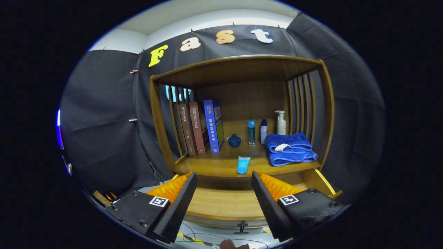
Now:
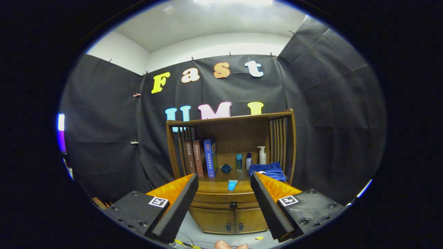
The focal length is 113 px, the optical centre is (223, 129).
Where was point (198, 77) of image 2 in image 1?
[198, 44]
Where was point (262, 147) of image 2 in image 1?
[281, 112]
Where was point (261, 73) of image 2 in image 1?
[271, 40]
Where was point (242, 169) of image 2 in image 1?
[255, 141]
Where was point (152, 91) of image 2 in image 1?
[149, 65]
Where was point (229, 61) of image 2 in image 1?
[233, 29]
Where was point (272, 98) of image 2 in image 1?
hidden
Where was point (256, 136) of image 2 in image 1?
[272, 99]
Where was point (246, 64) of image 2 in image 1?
[252, 31]
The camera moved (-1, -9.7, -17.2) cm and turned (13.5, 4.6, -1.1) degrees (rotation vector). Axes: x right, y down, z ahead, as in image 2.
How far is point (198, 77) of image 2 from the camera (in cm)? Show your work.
Match in image 1: (198, 44)
Lens distortion: too large to triangulate
Depth by eye ~ 116.5 cm
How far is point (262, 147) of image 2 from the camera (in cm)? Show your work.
Match in image 1: (281, 112)
Lens distortion: too large to triangulate
Depth by eye ~ 69.5 cm
